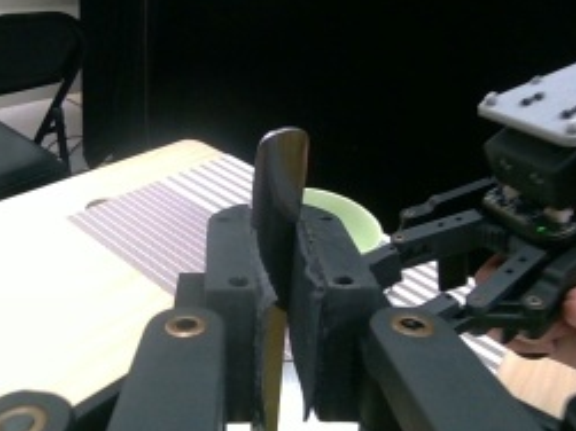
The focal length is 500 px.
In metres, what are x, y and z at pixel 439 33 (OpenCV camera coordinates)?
(0.344, -0.422, 1.200)

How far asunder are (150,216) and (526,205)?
0.428m

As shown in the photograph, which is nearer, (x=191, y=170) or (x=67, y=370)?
(x=67, y=370)

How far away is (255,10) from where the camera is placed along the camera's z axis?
1.396 m

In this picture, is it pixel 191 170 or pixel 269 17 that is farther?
pixel 269 17

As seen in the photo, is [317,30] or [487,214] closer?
[487,214]

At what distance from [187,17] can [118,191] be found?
107.6 cm

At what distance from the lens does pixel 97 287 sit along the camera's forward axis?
0.464 meters

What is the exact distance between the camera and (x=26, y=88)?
3.168 ft

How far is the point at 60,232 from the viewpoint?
516mm

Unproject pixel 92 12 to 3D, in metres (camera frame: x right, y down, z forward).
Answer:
(-0.577, -0.602, 1.405)

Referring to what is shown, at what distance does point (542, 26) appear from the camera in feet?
3.628

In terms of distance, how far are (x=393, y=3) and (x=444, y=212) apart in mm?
1071

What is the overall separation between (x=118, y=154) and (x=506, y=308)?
1.691 metres

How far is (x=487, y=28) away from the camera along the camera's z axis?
3.784ft

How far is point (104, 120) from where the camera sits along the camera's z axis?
1640mm

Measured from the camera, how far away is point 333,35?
131.6cm

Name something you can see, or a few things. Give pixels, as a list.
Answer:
- handle (276, 186)
